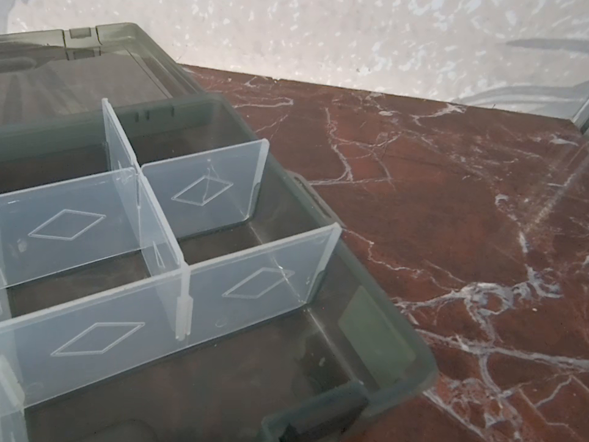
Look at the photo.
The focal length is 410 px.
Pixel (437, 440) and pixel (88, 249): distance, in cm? 18.6 cm or so.
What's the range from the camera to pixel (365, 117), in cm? Close to 38.6 cm.
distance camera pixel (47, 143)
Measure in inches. I'd estimate 8.5 in.
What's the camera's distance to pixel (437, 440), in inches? 7.7 in or so.
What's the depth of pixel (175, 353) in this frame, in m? Approximately 0.185 m.
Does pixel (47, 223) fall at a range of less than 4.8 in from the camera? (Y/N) N.
